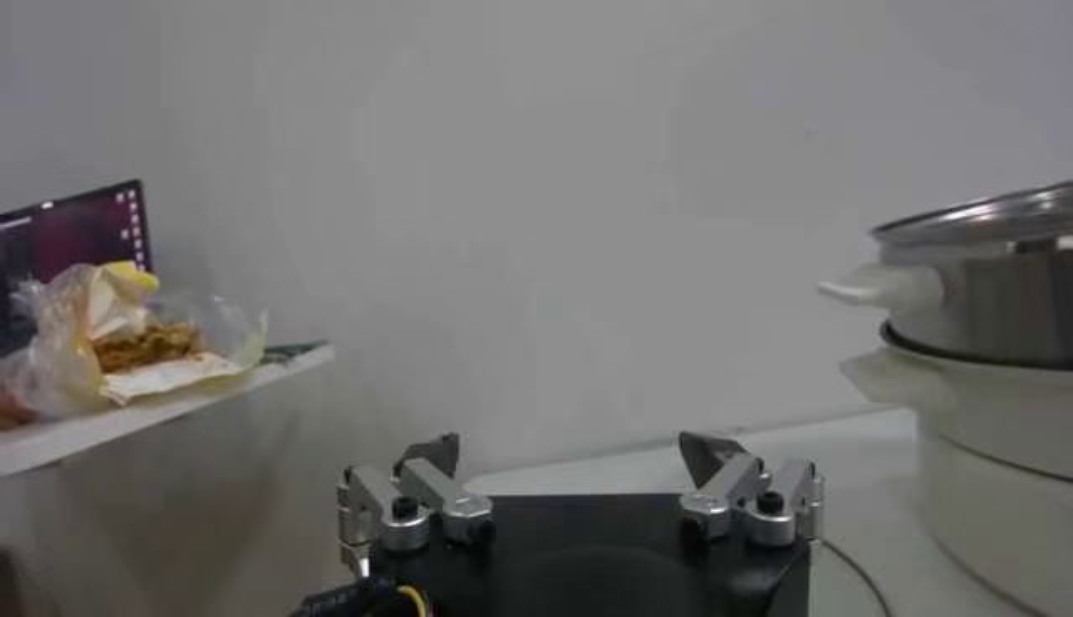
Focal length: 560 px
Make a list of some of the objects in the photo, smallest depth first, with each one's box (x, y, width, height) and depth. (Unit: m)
white steamer pot: [840, 347, 233, 131]; 0.278 m
white steamer pot: [919, 428, 154, 189]; 0.295 m
clear plastic food bag: [0, 262, 267, 157]; 0.373 m
laptop: [0, 179, 153, 176]; 0.725 m

